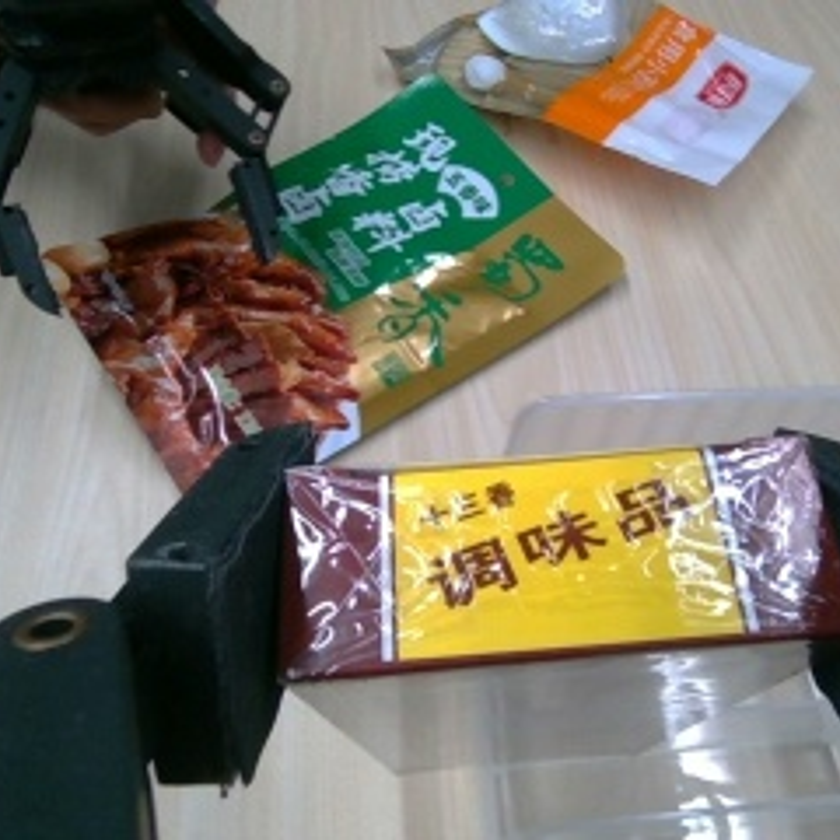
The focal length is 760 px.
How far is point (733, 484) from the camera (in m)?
0.080
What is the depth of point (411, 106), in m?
0.414
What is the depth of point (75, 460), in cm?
30.9
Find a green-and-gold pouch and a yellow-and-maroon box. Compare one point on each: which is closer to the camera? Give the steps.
Green-and-gold pouch: pixel (425, 246), depth ≈ 37.4 cm
Yellow-and-maroon box: pixel (565, 558), depth ≈ 7.4 cm
Compare the depths: 7.4 < 37.4
Closer: yellow-and-maroon box
